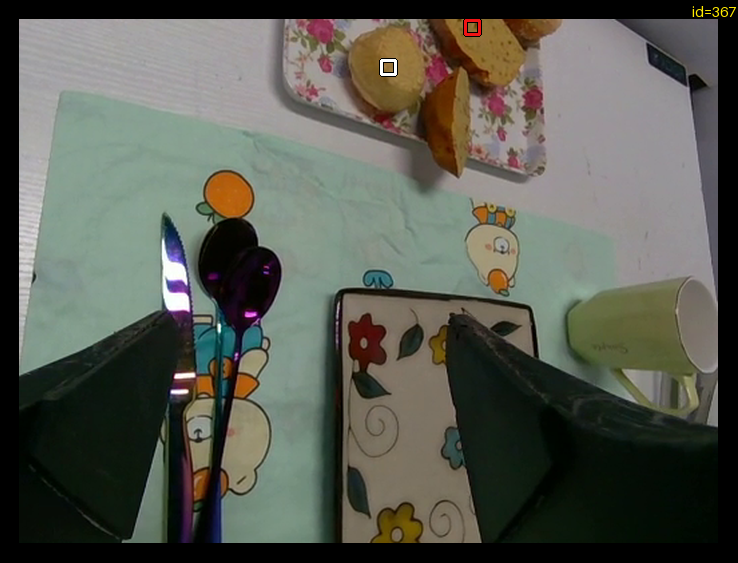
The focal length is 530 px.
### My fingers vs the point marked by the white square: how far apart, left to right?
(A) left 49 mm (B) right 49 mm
(B) right 49 mm

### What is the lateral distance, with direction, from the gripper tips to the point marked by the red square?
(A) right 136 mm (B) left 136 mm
(A) right 136 mm

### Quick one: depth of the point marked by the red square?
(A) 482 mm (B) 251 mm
(A) 482 mm

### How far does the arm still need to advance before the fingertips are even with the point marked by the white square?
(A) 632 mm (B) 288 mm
(B) 288 mm

